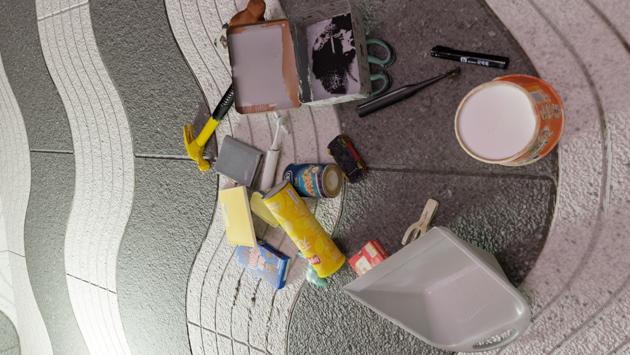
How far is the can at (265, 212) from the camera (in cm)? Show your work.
Edge pixels: (262, 190), (272, 227)
Actual size across the view: about 8.8 cm
Size in pixels = sqrt((272 - 262)^2 + (227 - 190)^2) = 38 px
Focal length: about 450 px
Depth = focal length * actual size / size in pixels = 450 * 8.8 / 38 = 104.2 cm
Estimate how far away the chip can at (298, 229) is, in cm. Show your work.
Edge pixels: (272, 187), (336, 272)
Actual size across the view: about 22.3 cm
Size in pixels = sqrt((336 - 272)^2 + (272 - 187)^2) = 106 px
Depth = focal length * actual size / size in pixels = 450 * 22.3 / 106 = 94.7 cm
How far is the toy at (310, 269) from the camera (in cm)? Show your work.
Edge pixels: (297, 252), (327, 286)
Actual size across the view: about 10.3 cm
Size in pixels = sqrt((327 - 297)^2 + (286 - 252)^2) = 45 px
Depth = focal length * actual size / size in pixels = 450 * 10.3 / 45 = 103.0 cm
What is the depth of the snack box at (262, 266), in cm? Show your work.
Edge pixels: (237, 246), (286, 279)
Actual size across the view: about 14.7 cm
Size in pixels = sqrt((286 - 237)^2 + (279 - 246)^2) = 59 px
Depth = focal length * actual size / size in pixels = 450 * 14.7 / 59 = 112.1 cm
